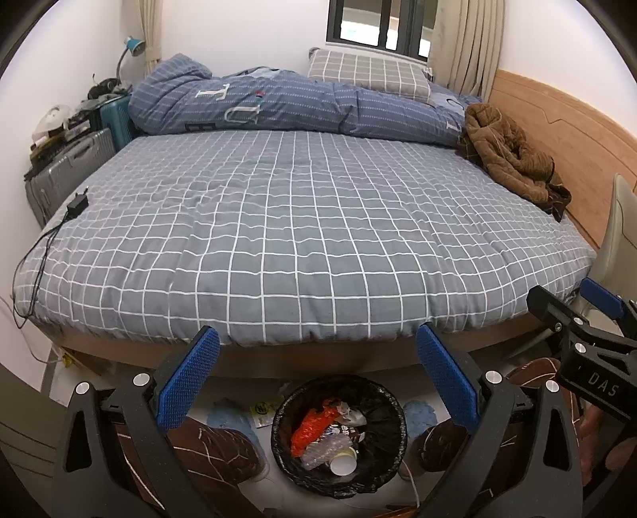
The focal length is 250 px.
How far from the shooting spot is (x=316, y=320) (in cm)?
32.3

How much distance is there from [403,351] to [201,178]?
2.008ft

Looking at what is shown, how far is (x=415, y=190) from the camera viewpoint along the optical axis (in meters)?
0.586

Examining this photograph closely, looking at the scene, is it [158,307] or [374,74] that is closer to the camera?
[158,307]

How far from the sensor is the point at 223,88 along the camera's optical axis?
2.576ft

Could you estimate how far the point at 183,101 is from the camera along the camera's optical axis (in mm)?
797

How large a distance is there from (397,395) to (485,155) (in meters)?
1.009

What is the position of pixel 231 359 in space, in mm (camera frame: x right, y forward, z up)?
(-153, 404, -177)

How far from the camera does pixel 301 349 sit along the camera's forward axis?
1.273 feet

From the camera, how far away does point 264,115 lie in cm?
84.5

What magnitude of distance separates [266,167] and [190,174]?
0.209 meters

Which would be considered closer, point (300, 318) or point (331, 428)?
point (300, 318)

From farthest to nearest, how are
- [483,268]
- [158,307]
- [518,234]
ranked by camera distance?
[518,234] > [483,268] > [158,307]

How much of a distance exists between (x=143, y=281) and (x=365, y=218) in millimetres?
409

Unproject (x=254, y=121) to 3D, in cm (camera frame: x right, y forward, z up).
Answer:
(-24.9, 86.6, 57.4)

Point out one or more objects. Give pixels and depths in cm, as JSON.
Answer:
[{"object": "paper cup", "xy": [343, 464], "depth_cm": 45.0}, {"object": "orange wrapper", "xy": [309, 430], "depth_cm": 49.7}, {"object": "folded blue quilt", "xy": [279, 104], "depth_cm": 81.5}, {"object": "brown jacket", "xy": [514, 159], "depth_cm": 71.4}, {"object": "black-lined trash bin", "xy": [339, 440], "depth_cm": 49.8}, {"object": "grey checked sheet", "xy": [311, 223], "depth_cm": 43.7}]

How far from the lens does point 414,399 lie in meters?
0.669

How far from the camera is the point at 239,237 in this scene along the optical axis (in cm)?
38.8
